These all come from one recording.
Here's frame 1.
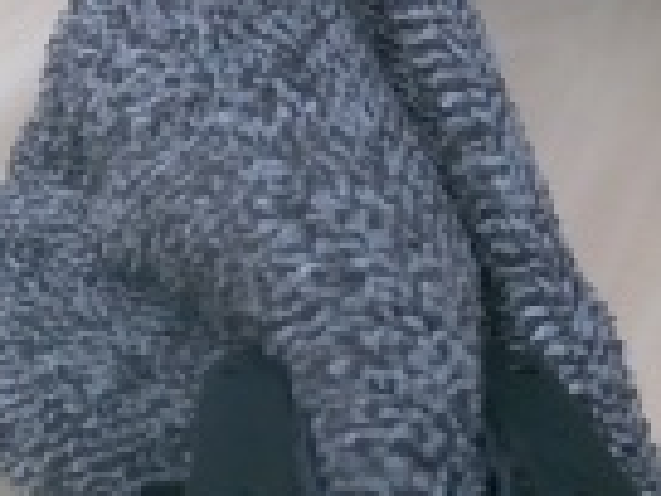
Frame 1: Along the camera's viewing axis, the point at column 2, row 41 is 23cm out.
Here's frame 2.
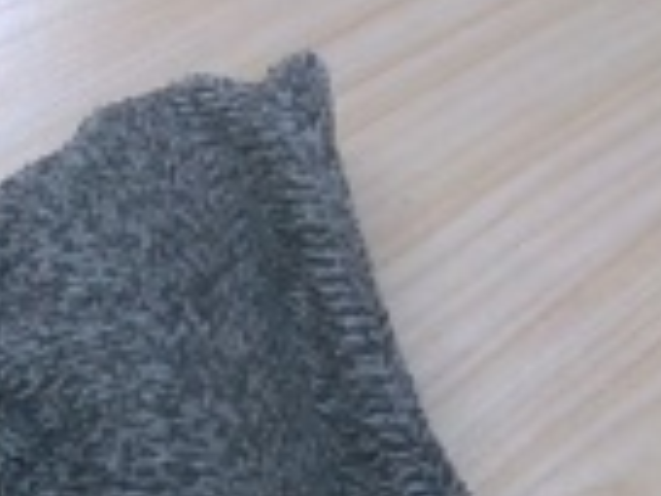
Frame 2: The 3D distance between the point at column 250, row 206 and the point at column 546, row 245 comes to 7cm.
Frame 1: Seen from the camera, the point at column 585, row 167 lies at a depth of 23cm.
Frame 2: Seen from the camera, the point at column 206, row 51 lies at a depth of 23cm.
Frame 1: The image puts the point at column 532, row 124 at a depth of 23cm.
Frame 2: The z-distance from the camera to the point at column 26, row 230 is 15cm.
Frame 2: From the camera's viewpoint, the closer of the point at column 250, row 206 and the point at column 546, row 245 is the point at column 250, row 206.
